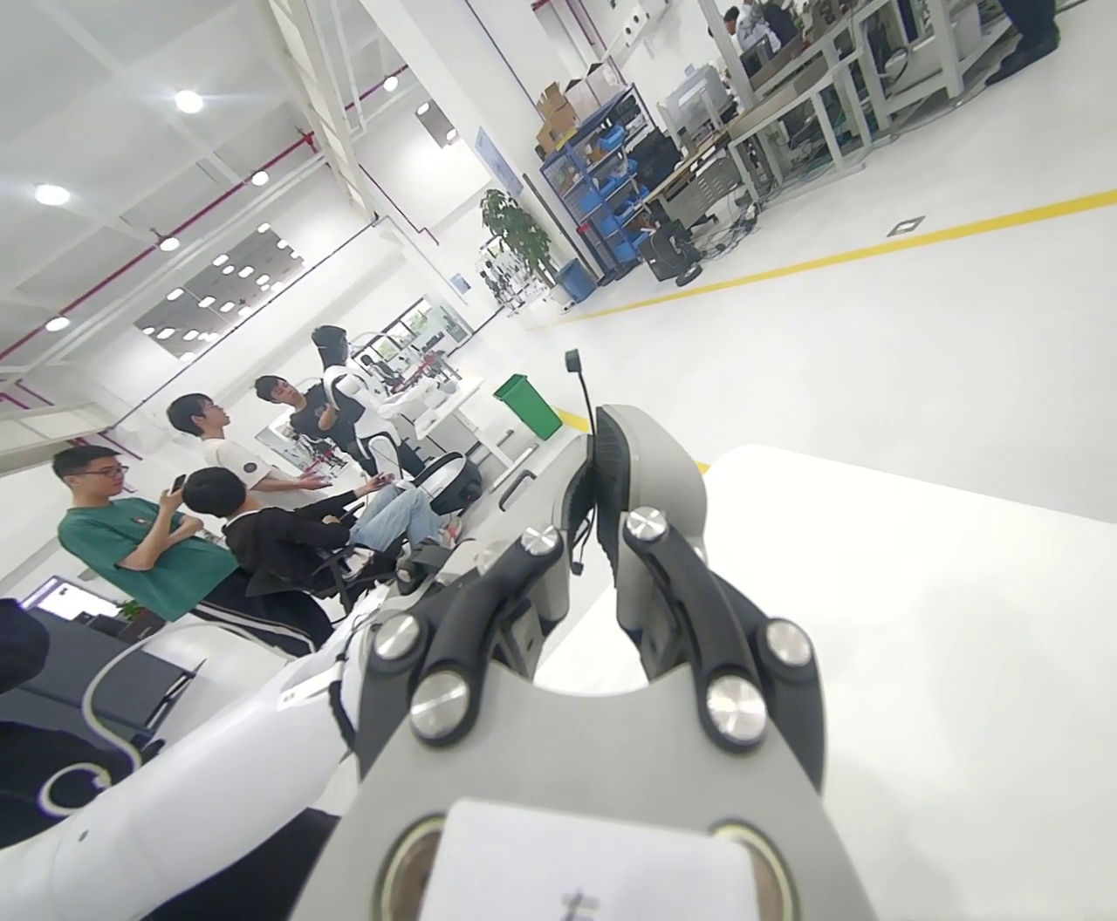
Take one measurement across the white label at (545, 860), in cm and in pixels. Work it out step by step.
Physical size ≈ 3.6 cm
Opposite edges: (435, 860), (750, 860)
Apparent size = 750 − 435 = 315 px
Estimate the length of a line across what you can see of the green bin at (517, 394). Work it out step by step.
Physical size ≈ 49.9 cm
Opposite edges: (505, 381), (555, 431)
Apparent size = √((555 − 505)² + (431 − 381)²) = 71 px
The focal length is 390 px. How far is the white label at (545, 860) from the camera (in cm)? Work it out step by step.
Distance = focal length × physical size ÷ apparent size = 390 × 3.6 ÷ 315 = 4.5 cm
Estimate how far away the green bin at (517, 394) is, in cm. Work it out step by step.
Distance = focal length × physical size ÷ apparent size = 390 × 49.9 ÷ 71 = 274.1 cm
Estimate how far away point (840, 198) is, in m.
2.637
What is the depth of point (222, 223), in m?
5.363
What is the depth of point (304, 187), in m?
5.769
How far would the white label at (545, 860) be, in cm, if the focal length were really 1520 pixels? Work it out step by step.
Distance = focal length × physical size ÷ apparent size = 1520 × 3.6 ÷ 315 = 17.4 cm
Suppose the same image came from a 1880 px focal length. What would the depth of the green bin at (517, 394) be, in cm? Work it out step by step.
Distance = focal length × physical size ÷ apparent size = 1880 × 49.9 ÷ 71 = 1321.3 cm
